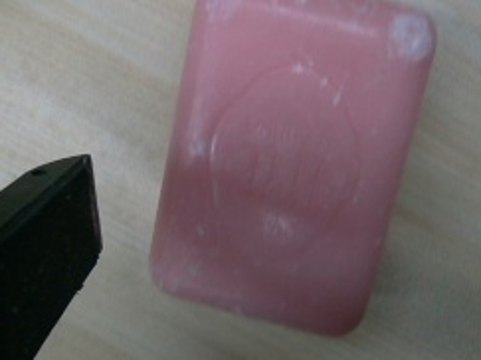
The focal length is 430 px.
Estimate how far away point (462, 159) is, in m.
0.119
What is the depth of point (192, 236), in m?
0.096
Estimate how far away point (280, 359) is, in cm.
13.1
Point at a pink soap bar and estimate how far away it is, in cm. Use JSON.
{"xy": [291, 147], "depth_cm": 9.2}
